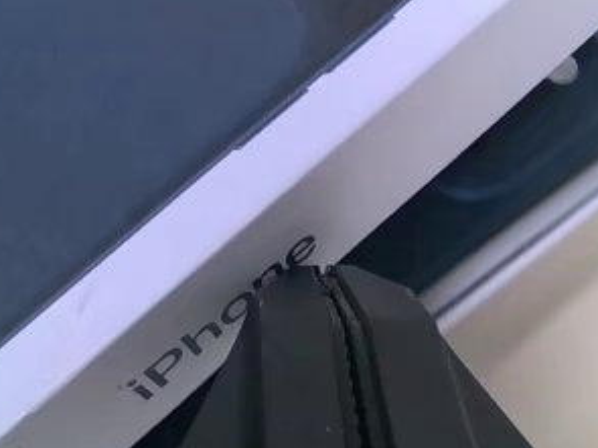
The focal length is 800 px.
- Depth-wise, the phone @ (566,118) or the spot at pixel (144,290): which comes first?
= spot at pixel (144,290)
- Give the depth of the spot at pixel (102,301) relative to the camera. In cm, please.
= 8.4
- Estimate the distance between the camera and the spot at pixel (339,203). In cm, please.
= 9.4
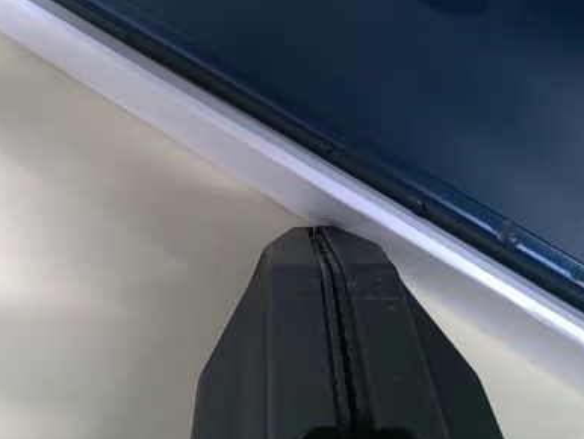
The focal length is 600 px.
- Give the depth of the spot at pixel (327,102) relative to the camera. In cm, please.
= 8.9
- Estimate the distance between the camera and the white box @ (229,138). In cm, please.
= 9.0
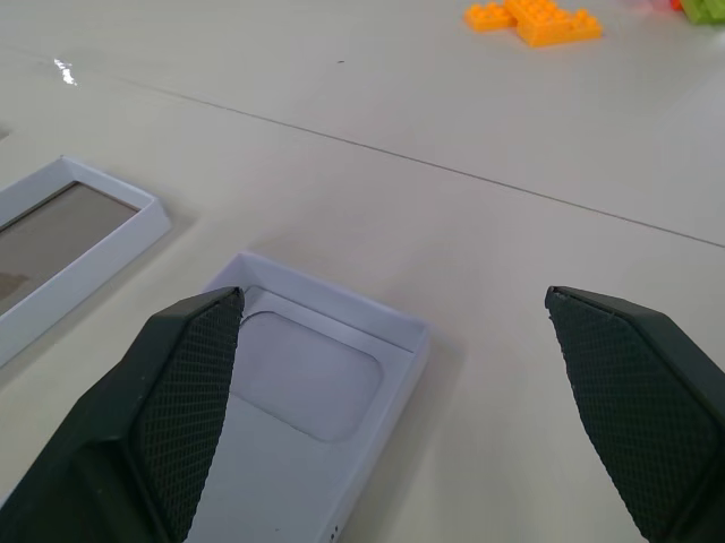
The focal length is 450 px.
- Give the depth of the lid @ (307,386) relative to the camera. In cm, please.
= 17.4
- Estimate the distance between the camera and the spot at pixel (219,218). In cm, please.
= 24.0
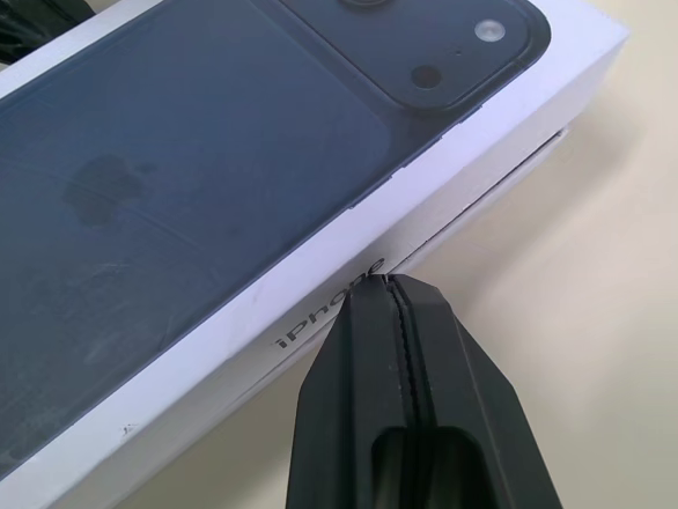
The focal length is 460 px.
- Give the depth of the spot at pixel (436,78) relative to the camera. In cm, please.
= 9.6
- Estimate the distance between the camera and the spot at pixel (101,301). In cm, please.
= 8.7
